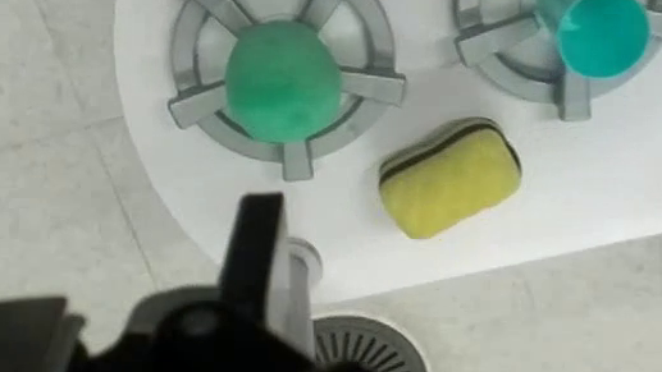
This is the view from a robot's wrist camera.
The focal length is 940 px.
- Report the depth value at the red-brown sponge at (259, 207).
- no red-brown sponge in view
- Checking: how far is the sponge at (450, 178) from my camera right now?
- 55.9 cm
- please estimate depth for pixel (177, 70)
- 55.8 cm
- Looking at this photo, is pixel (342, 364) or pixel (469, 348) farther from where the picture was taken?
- pixel (469, 348)
